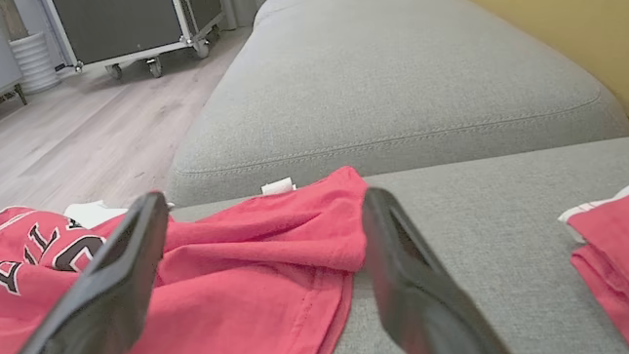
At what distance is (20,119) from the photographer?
2.45 meters

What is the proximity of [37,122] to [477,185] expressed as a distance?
2526 mm

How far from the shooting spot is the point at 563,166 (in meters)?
0.37

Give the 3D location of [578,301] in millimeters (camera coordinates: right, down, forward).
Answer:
(123, 58, 240)

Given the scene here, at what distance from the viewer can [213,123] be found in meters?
0.66

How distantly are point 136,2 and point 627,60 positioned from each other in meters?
2.37

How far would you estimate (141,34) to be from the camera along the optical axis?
2486 millimetres

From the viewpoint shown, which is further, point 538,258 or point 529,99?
point 529,99

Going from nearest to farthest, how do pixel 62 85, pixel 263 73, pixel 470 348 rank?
pixel 470 348 < pixel 263 73 < pixel 62 85

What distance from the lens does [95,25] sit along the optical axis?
2.46 m

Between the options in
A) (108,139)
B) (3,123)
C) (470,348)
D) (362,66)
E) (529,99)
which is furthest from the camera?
(3,123)

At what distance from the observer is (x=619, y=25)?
0.58 meters

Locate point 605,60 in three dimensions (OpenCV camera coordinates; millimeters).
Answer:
(351, -142, 617)

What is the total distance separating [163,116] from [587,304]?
187.5 cm

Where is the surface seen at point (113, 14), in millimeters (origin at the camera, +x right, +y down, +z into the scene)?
(-1067, -869, 2430)

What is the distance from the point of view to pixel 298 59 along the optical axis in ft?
2.64

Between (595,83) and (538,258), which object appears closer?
(538,258)

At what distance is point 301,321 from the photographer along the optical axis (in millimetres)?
243

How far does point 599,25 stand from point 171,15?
2.22m

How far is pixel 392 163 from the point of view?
55.0 centimetres

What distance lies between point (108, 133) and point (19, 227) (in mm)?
1656

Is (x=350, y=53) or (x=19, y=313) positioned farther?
(x=350, y=53)

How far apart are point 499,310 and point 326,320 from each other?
83 mm
